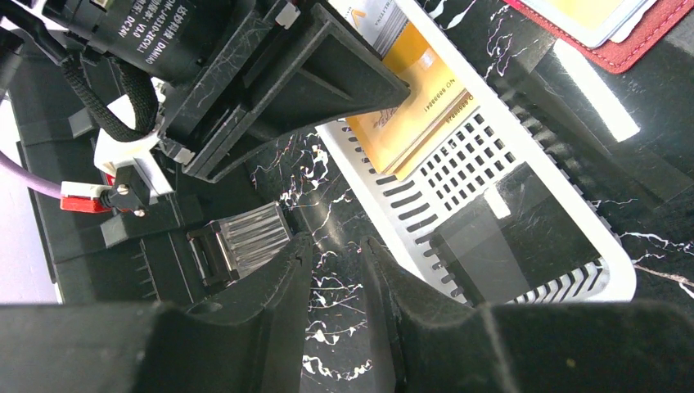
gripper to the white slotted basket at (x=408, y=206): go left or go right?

Right

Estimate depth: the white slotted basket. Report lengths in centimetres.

About 24.3 centimeters

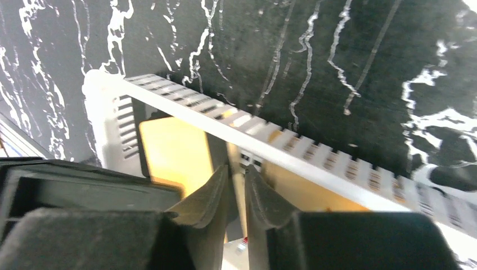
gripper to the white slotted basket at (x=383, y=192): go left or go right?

Right

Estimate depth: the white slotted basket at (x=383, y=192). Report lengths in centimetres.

About 9.6 centimeters

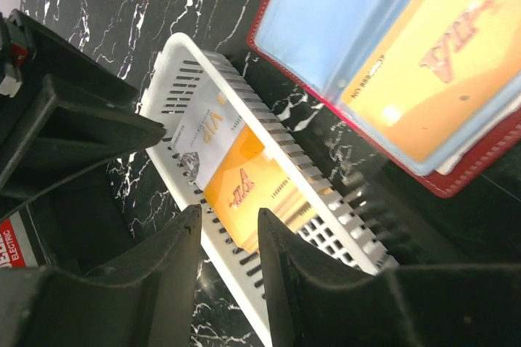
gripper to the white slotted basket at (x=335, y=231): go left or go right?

Right

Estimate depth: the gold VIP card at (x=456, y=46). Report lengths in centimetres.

About 13.4 centimeters

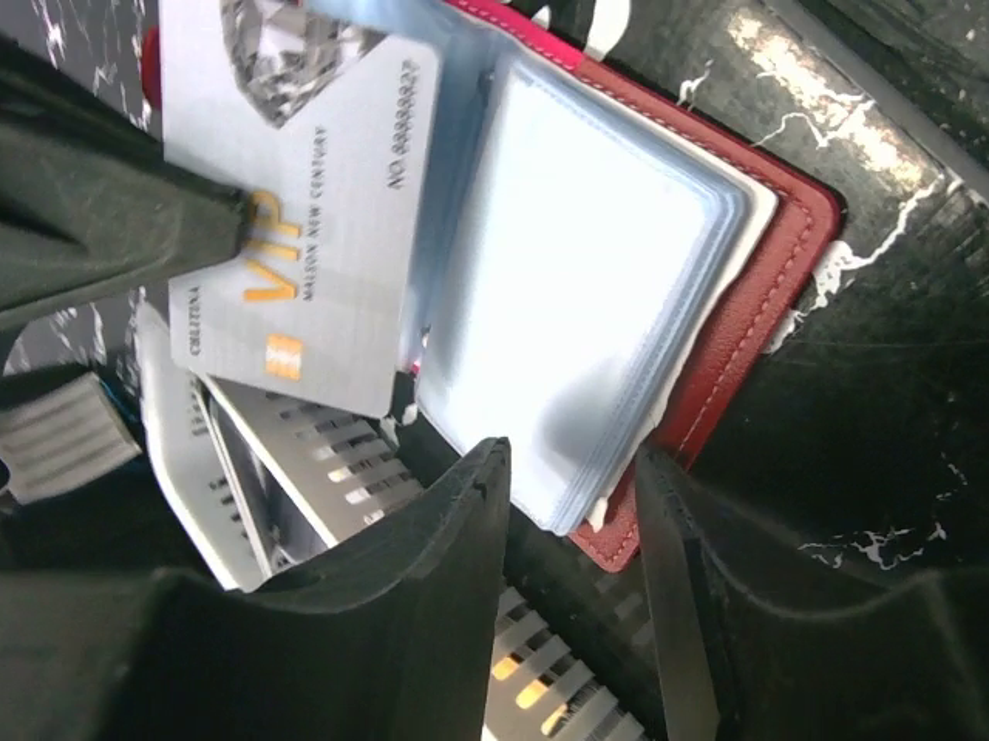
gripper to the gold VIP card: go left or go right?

Left

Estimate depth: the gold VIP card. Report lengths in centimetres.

About 12.9 centimeters

